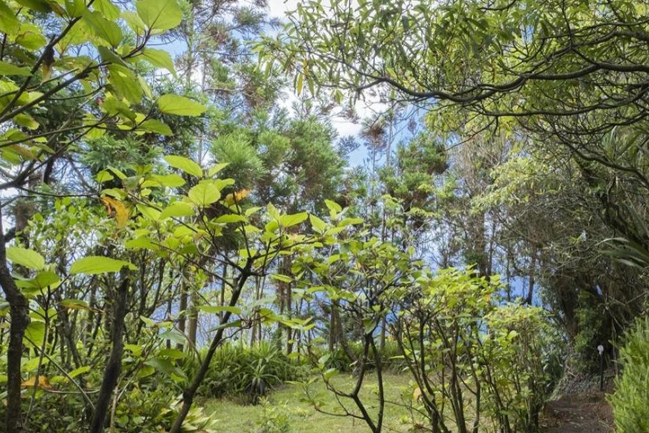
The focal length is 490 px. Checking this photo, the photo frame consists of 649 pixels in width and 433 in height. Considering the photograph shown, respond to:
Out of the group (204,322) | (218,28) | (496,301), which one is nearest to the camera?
(496,301)

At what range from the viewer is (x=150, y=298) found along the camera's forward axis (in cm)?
354

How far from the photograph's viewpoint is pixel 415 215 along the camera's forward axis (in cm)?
1146

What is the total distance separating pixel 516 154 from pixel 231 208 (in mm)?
7387

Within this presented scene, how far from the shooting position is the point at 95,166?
22.3 ft

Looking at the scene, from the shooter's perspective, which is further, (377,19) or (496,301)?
(496,301)

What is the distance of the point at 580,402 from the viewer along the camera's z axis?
6.79 m

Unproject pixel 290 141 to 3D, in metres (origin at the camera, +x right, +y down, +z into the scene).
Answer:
(-0.69, -1.63, 11.39)

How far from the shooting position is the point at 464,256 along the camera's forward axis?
11.7 m

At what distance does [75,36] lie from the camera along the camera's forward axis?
77 centimetres

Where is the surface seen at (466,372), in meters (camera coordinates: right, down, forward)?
(1.04, 1.14, 3.34)

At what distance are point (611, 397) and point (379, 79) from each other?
13.1 feet

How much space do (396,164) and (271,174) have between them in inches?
171

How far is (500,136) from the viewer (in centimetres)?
986

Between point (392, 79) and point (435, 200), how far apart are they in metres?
9.69

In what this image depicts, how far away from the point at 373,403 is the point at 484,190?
5720 millimetres

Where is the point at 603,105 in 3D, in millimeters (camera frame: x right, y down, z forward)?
(1222, -484, 2034)

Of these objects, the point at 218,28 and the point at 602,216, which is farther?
the point at 218,28

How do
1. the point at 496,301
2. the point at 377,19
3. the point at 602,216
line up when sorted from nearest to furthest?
the point at 377,19
the point at 496,301
the point at 602,216

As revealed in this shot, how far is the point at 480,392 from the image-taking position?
11.5ft

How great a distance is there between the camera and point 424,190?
10965 millimetres

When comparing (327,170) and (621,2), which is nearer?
(621,2)

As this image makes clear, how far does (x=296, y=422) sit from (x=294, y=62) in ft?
14.1
